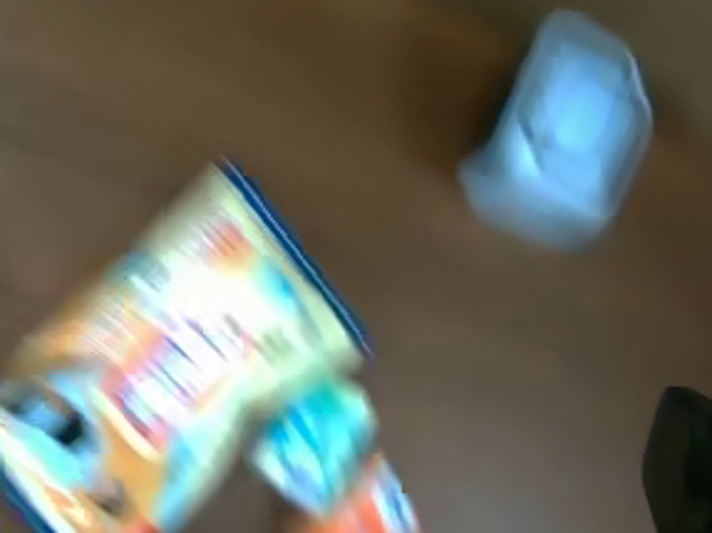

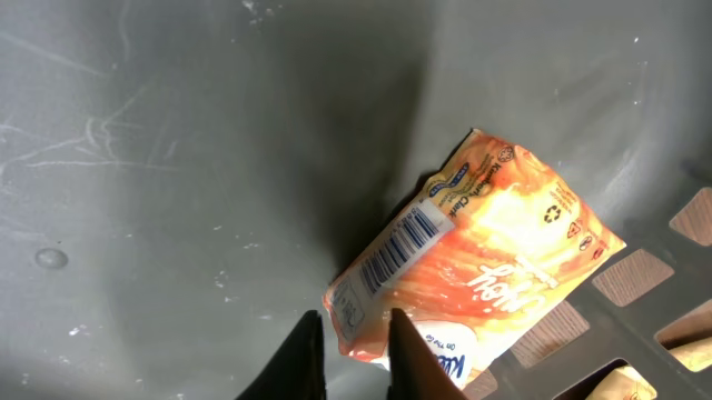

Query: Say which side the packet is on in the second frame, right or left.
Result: Right.
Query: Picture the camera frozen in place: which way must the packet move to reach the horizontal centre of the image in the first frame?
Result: Right.
